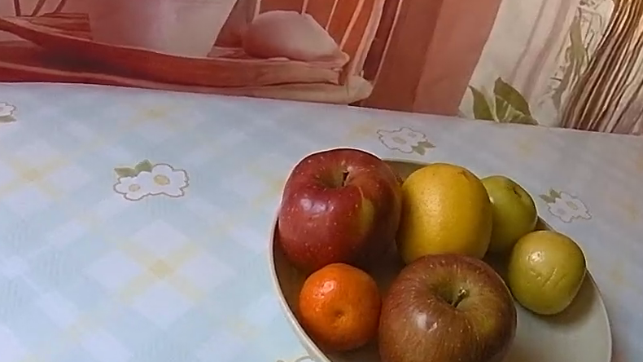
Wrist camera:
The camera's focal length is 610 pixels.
Since the large yellow citrus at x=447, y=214 won't move, the orange at x=338, y=306 must go to the right in the image to meet it.
Moving the orange at x=338, y=306 over to the beige plate at x=555, y=355 requires a horizontal shift in the frame to the right.
For the red apple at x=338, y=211 versus the beige plate at x=555, y=355 in the camera frame, the vertical direction is up.
